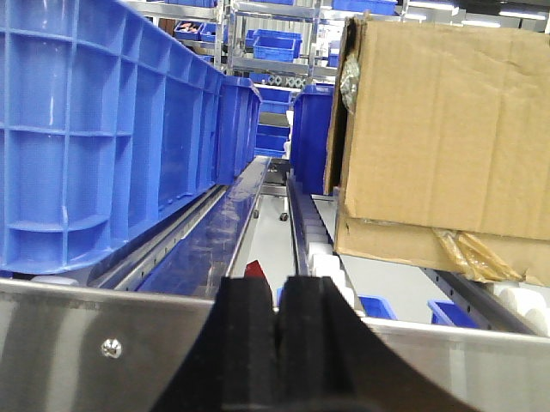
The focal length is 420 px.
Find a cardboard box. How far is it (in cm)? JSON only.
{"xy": [446, 128], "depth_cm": 32.6}
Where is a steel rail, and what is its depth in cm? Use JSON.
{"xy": [103, 343], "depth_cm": 18.1}
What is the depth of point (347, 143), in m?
0.35
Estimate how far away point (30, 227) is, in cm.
23.0
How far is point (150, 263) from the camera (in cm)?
31.9
